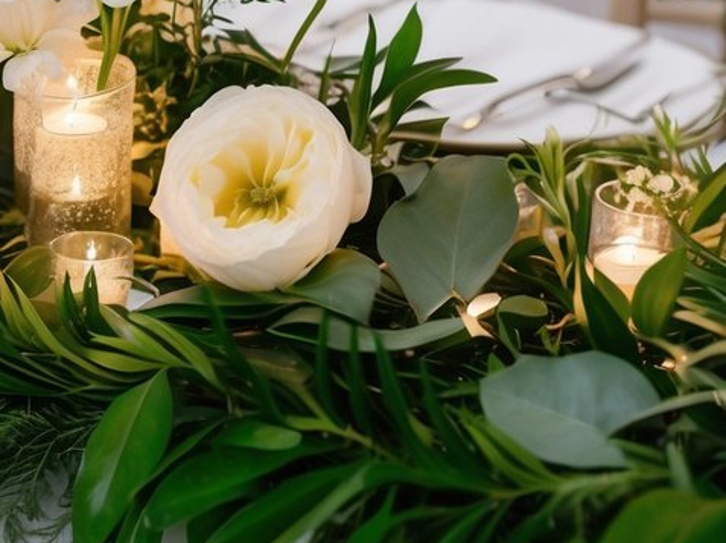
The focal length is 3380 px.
please estimate depth for point 422,523
I need it in m. No need to be exact. Number only. -> 1.6
What is the direct line distance between the gold mercury glass candle holder at 75,151 and the cutlery on table at 560,84 in m? No need to be exact. Number only. -> 0.4
I'd like to know the distance between point 708,273 and point 346,294. I need it in m. No need to be exact. Number only. -> 0.2
